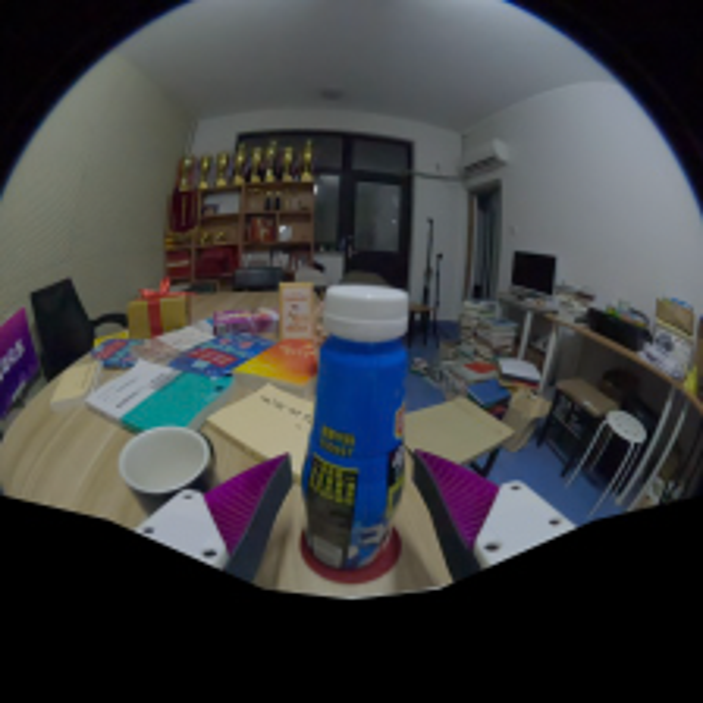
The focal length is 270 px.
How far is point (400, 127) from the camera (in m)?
2.758
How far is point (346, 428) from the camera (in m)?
0.118
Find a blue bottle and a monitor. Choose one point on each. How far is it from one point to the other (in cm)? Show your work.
Blue bottle: at (356, 462), depth ≈ 12.2 cm
Monitor: at (535, 274), depth ≈ 201.5 cm
Offset in the image plane ≈ 180.6 cm
Depth offset = 201.5 - 12.2 = 189.3 cm
Distance = √(offset in the image plane² + depth offset²) = √(180.6² + 189.3²) = 261.6 cm
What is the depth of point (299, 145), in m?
2.676
